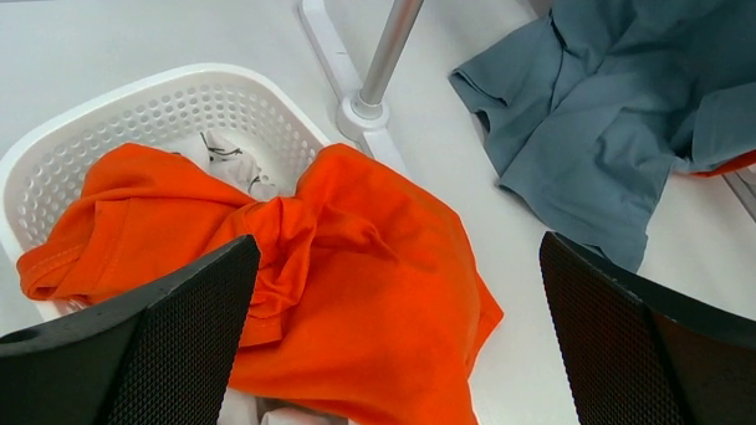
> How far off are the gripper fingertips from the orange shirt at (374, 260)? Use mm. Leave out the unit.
210
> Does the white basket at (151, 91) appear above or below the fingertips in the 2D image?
above
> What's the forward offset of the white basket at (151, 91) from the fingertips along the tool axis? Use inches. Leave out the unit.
9.8
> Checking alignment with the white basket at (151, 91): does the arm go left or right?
left
